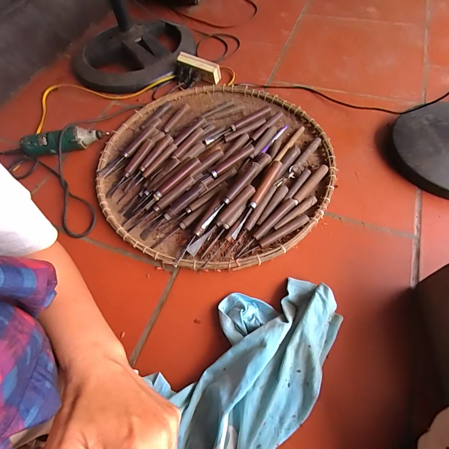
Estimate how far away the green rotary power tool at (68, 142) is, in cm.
67.2
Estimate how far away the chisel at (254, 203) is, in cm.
54.6
